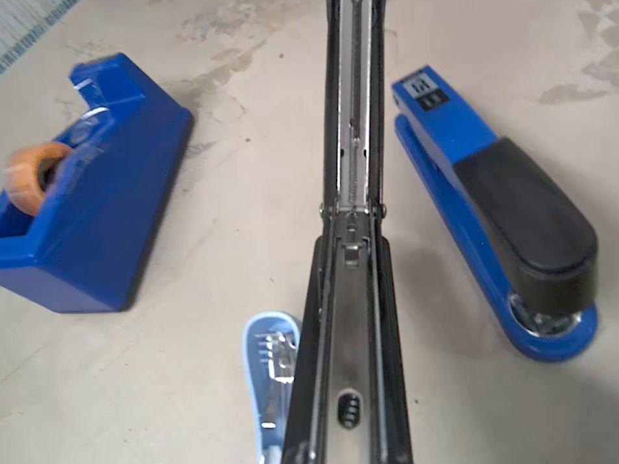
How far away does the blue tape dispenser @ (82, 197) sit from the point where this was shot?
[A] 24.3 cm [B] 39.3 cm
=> [A] 24.3 cm
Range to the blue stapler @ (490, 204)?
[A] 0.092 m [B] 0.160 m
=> [B] 0.160 m
